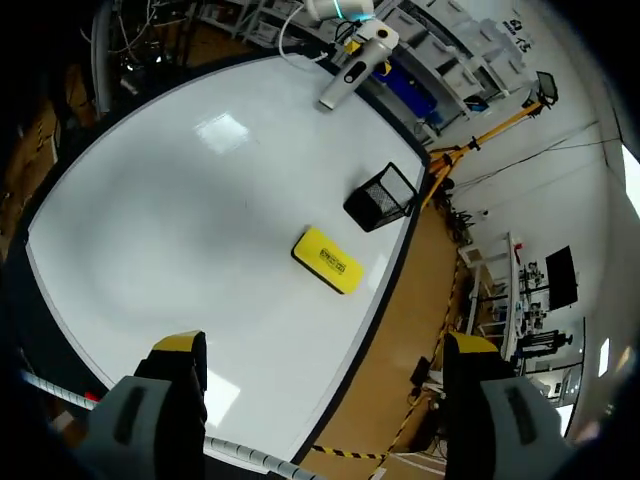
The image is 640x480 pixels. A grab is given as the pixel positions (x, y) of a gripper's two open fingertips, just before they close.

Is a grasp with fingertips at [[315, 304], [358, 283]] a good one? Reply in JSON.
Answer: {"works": false, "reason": "off_balance"}

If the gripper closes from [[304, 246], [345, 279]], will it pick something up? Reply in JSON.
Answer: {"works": false, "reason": "too_narrow"}

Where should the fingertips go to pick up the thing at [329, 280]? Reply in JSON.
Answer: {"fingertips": [[311, 286], [340, 245]]}

